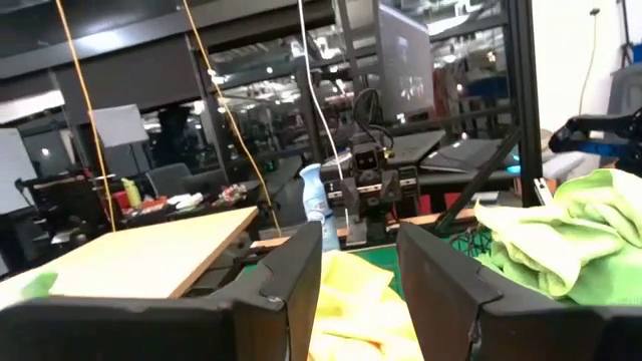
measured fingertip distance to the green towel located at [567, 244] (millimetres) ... 340
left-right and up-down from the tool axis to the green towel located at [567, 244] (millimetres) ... right by 246, down by 120
